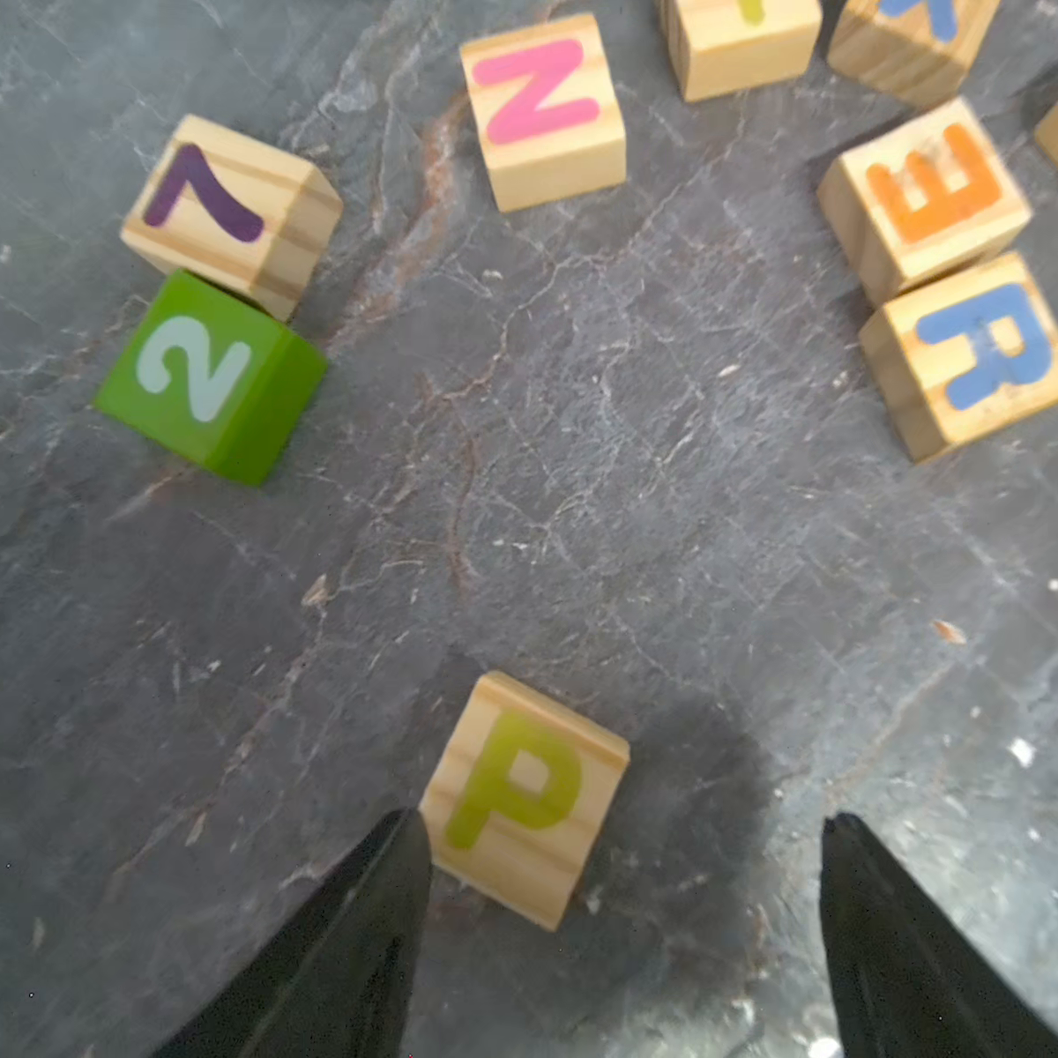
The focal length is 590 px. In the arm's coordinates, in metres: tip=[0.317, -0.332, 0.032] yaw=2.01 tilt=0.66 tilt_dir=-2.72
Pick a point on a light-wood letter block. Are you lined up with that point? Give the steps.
Light-wood letter block: pixel (542, 93)
Where the gripper would land if lowered vertically: (616, 810)
Error right in the image ≈ -0.015 m
Error up in the image ≈ 0.135 m
Image right, in the arm's axes = (cos(yaw), sin(yaw)) = (cos(2.01), sin(2.01)) = (-0.425, 0.905)
Image up, in the arm's axes = (-sin(yaw), cos(yaw)) = (-0.905, -0.425)
Move = error right × image right + error up × image up = -0.015 × (-0.425, 0.905) + 0.135 × (-0.905, -0.425) = (-0.116, -0.071) m
Goal = tip + move = (0.317, -0.332) + (-0.116, -0.071) = (0.201, -0.403) m
Distance to move = √((-0.116)² + (-0.071)²) = 0.136 m
Lined up (within 0.02 m)? 0.136 ≥ 0.02, so no
